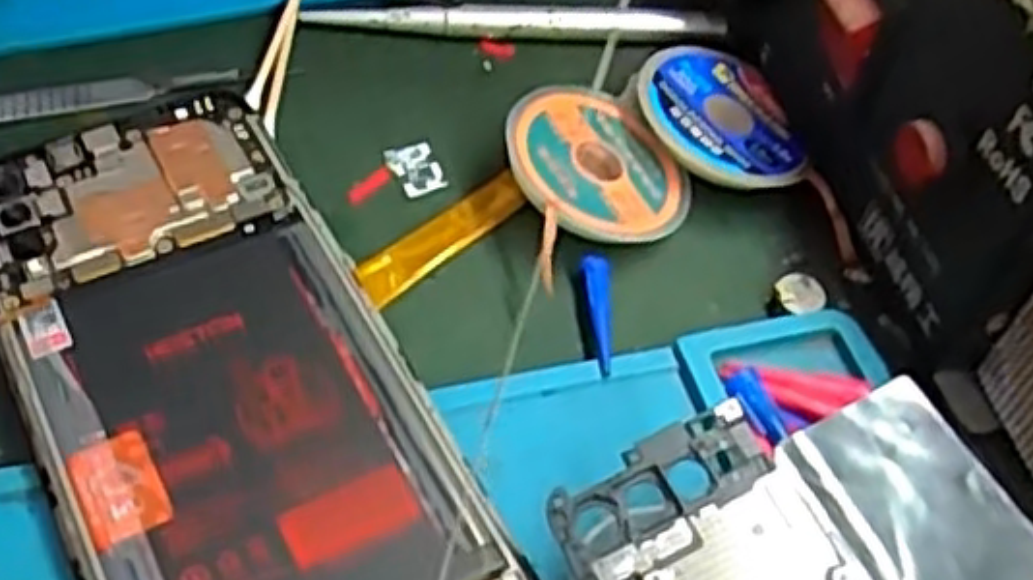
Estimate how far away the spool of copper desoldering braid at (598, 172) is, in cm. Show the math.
Endpoints: (561, 85), (622, 246)
True size ≈ 4.0 cm
Apparent size = √((622 − 561)² + (246 − 85)²) = 172 px
Focal length ≈ 1170 px
Depth = focal length × true size / apparent size = 1170 × 4.0 / 172 = 27.2 cm
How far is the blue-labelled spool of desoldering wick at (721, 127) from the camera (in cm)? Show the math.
Endpoints: (670, 47), (767, 191)
True size ≈ 4.2 cm
Apparent size = √((767 − 670)² + (191 − 47)²) = 174 px
Depth = focal length × true size / apparent size = 1170 × 4.2 / 174 = 28.2 cm
